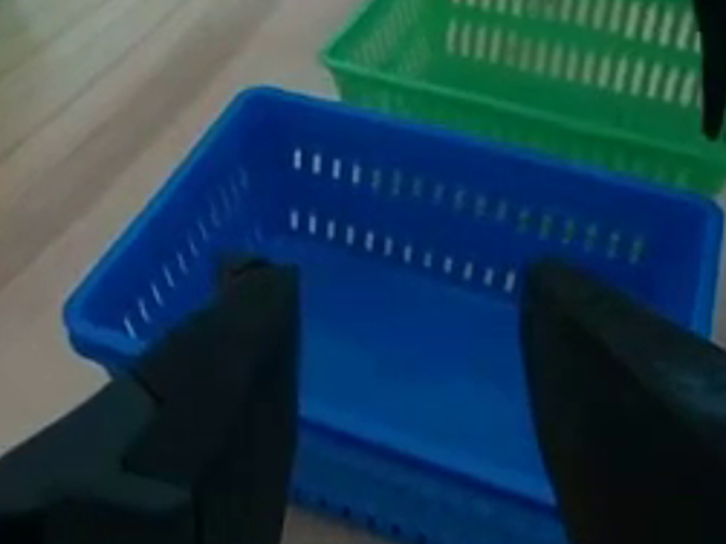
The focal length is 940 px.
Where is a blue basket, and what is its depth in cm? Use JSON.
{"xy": [389, 267], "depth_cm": 33.5}
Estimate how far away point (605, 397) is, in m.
0.082
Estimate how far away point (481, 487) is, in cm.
21.3
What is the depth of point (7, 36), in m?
0.467
